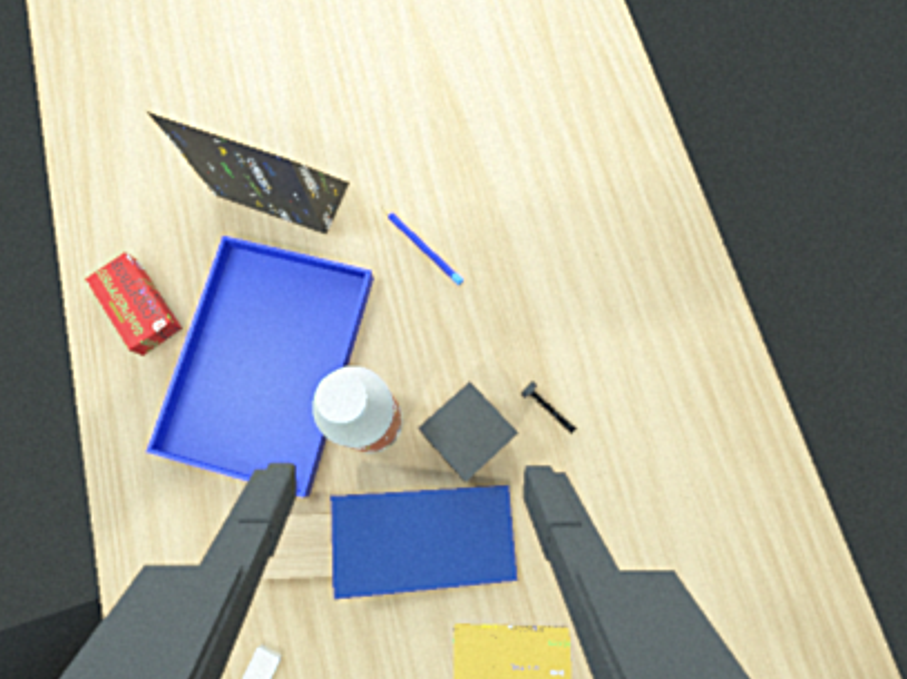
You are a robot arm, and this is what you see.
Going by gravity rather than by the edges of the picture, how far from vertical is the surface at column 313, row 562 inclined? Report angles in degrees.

90°.

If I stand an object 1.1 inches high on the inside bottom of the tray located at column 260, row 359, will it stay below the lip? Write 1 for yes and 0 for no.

0

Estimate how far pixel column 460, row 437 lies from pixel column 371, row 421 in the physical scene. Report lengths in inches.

3.0 inches.

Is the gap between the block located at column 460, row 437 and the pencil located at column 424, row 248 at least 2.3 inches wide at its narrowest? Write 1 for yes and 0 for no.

1

